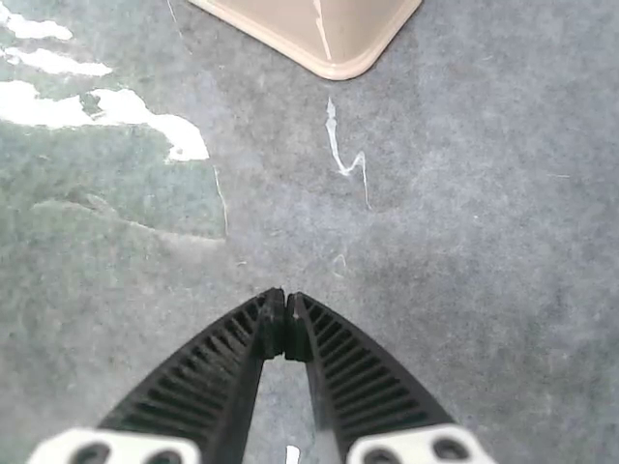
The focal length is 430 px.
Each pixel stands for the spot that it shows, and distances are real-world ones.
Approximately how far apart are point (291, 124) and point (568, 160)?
11.9cm

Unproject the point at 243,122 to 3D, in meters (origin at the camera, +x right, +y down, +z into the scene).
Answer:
(-0.036, -0.052, 0.207)

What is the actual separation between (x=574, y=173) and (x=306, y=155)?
0.112 m

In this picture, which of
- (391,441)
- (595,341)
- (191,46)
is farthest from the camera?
(191,46)

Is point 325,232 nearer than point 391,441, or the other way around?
point 391,441

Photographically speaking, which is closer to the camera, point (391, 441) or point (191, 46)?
point (391, 441)

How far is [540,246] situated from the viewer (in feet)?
0.563

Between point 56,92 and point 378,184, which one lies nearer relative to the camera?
point 378,184

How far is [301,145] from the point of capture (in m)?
0.199

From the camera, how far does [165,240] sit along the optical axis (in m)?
0.195

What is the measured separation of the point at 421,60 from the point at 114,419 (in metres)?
0.188

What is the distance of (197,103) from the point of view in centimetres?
21.4

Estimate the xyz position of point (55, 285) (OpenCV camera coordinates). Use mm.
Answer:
(-118, 24, 197)

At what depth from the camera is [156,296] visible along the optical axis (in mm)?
189

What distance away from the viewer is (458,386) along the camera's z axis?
0.162 meters

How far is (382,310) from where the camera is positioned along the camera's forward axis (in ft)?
0.569

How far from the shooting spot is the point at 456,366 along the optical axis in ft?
0.537

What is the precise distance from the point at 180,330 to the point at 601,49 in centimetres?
21.9

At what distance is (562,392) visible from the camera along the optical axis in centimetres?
15.6

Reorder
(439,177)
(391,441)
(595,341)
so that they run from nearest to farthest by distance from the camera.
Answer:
(391,441) → (595,341) → (439,177)

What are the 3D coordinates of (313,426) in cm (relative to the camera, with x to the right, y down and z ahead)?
(-0.2, 7.4, 16.6)

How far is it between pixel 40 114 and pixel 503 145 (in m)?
0.227

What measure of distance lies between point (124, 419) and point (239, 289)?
0.105 metres
